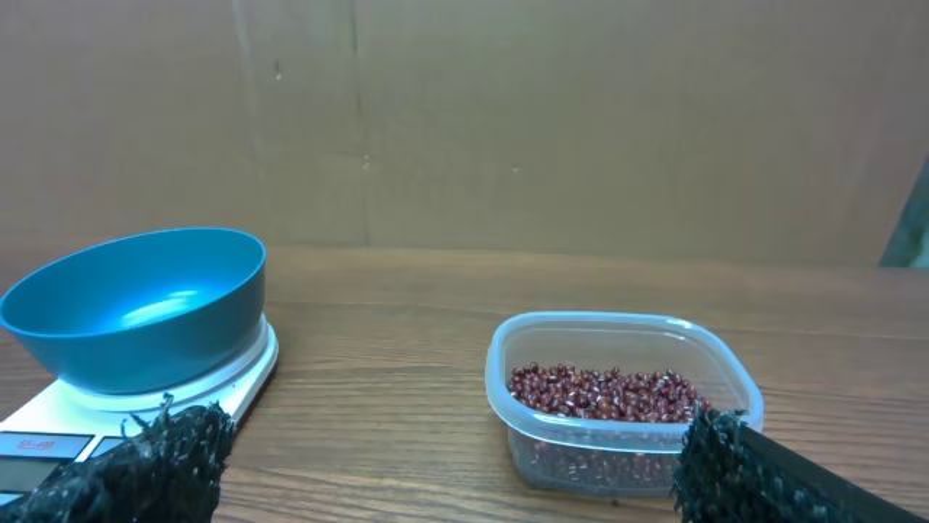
Q1. Report fingertip-to-bowl located at (147, 304) range. No need to be exact.
A1. approx. 41 cm

Q2. distance camera the scale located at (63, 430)
No need to be exact.
A2. approx. 31 cm

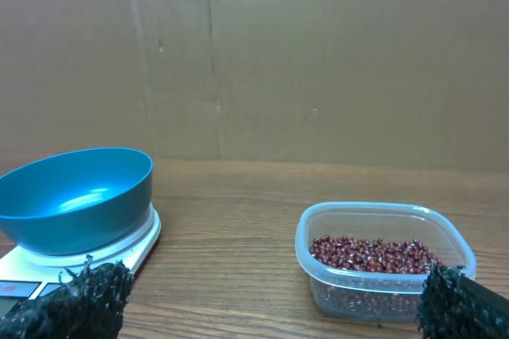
Q3. Report fingertip-to-scale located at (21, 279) range. No need to be exact.
A3. approx. 35 cm

Q4. distance camera the bowl located at (69, 201)
No need to be exact.
A4. approx. 40 cm

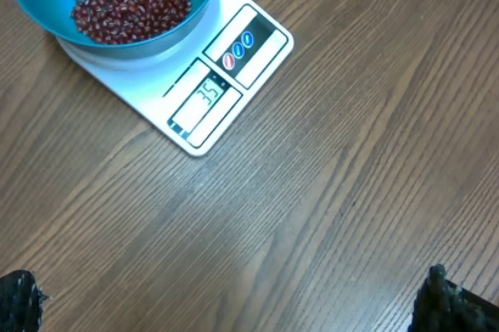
Q5. Report fingertip-to-scale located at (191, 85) range. No need to be exact.
A5. approx. 29 cm

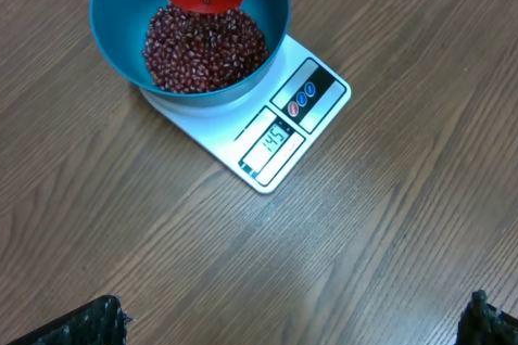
Q6. Report fingertip-to-white scale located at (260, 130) range. No need to be exact.
A6. approx. 29 cm

